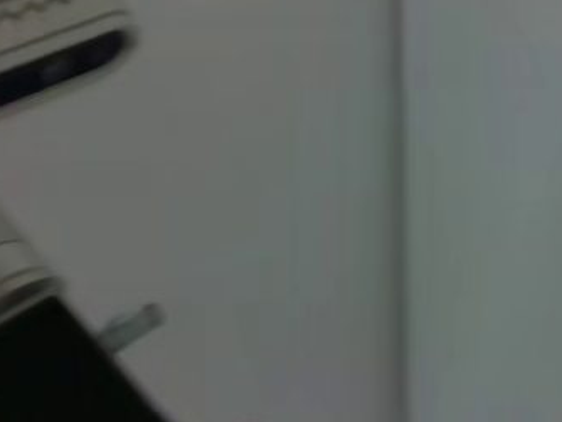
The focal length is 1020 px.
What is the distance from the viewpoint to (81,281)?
0.890 meters

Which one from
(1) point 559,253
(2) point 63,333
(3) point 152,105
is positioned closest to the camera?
(2) point 63,333

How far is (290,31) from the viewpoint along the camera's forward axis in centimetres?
98.1

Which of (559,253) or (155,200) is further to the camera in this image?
(155,200)

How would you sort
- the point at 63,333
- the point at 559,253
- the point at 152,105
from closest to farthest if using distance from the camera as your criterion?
1. the point at 63,333
2. the point at 559,253
3. the point at 152,105

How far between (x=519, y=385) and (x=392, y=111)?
0.336 m

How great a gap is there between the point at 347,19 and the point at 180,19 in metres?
0.174

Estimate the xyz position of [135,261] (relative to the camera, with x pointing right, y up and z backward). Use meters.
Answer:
(-0.127, -0.045, -0.911)

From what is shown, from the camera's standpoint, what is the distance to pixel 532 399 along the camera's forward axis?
0.799 m

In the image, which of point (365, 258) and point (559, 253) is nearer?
point (559, 253)

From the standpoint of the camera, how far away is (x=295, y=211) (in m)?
0.981

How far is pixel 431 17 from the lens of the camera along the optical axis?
3.172 ft

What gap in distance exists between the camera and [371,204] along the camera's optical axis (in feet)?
3.346

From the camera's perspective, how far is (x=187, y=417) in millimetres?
927

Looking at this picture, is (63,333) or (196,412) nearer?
(63,333)

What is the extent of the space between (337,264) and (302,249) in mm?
42

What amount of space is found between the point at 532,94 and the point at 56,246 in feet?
1.360

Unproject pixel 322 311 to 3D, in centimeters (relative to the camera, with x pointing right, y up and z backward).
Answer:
(4.0, -9.8, -99.0)

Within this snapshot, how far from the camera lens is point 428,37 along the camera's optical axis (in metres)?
0.973

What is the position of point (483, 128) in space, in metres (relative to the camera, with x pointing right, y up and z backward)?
(0.176, 0.072, -0.879)

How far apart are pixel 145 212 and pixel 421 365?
0.297 metres

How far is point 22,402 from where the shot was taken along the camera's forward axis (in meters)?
0.331

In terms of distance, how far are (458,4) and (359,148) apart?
0.176 meters
